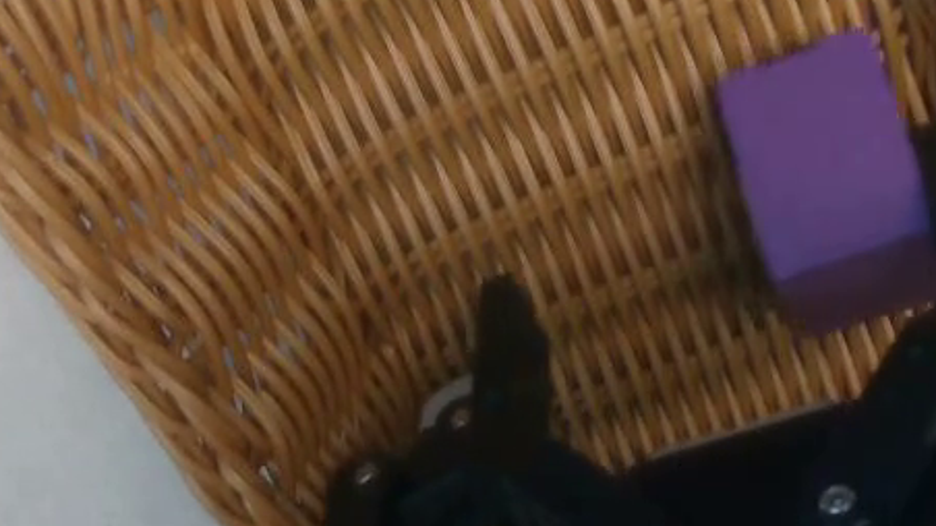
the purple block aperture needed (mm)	31
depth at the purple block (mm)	231
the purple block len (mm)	52
